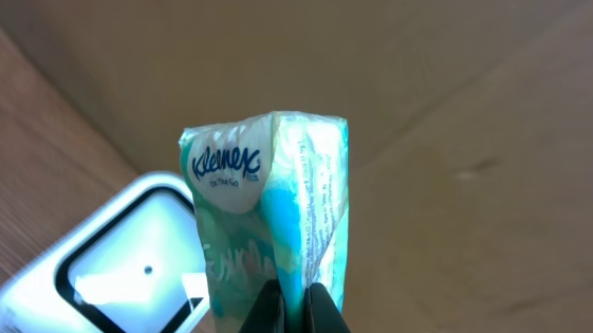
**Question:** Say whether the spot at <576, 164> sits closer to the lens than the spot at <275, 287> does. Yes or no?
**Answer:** No

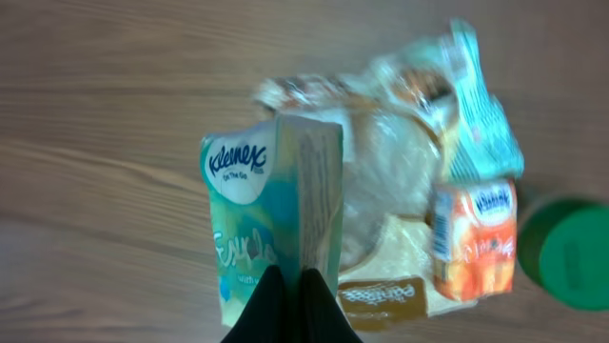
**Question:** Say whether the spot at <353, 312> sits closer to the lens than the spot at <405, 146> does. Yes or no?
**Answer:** No

